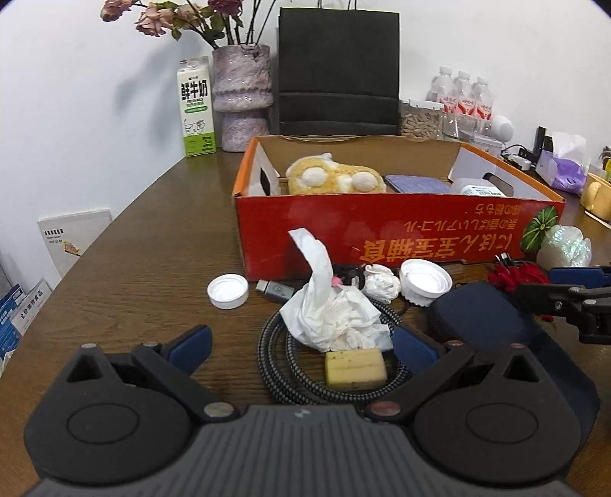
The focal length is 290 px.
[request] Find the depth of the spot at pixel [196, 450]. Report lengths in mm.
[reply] 43 millimeters.
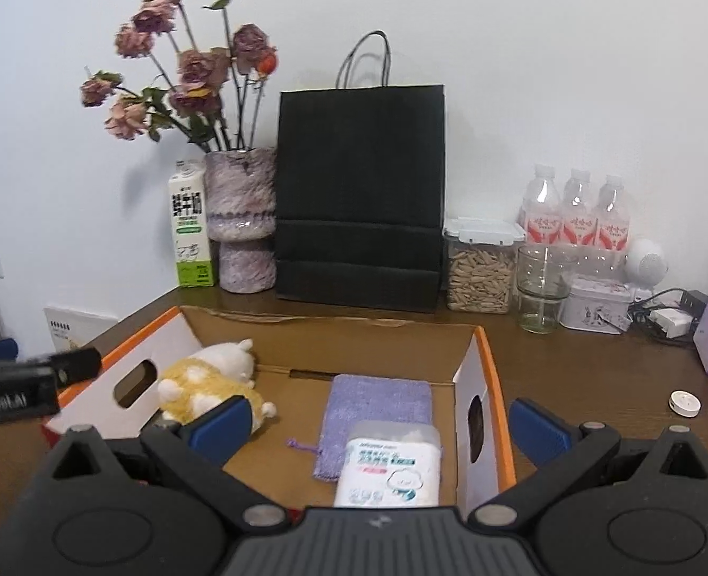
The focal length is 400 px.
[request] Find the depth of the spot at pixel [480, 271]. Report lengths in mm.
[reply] 546 millimeters.
